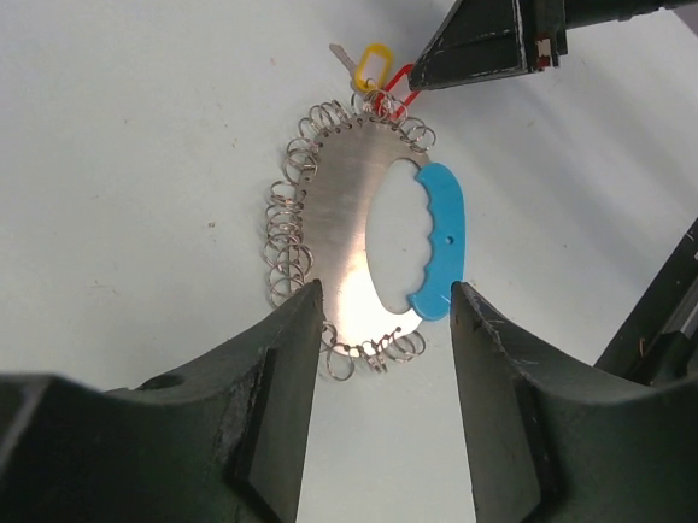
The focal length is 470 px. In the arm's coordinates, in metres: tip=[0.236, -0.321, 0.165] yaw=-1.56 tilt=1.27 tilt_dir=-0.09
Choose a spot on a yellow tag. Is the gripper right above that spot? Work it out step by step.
Yellow tag: pixel (376, 62)
Where the gripper would land: (312, 354)
Gap right in the picture ≈ 0.037 m
Gap up in the picture ≈ 0.228 m
Picture right, in the arm's axes = (cos(yaw), sin(yaw)) = (cos(-1.56), sin(-1.56)) = (0.011, -1.000)
Picture up, in the arm's axes = (-sin(yaw), cos(yaw)) = (1.000, 0.011)
Move = gap right * picture right + gap up * picture up = 0.037 * (0.011, -1.000) + 0.228 * (1.000, 0.011) = (0.228, -0.034) m
Target = tip + move = (0.236, -0.321) + (0.228, -0.034) = (0.464, -0.355) m
Distance to move = sqrt(0.228^2 + (-0.034)^2) = 0.231 m
Lined up (within 0.02 m)? 0.231 >= 0.02, so no
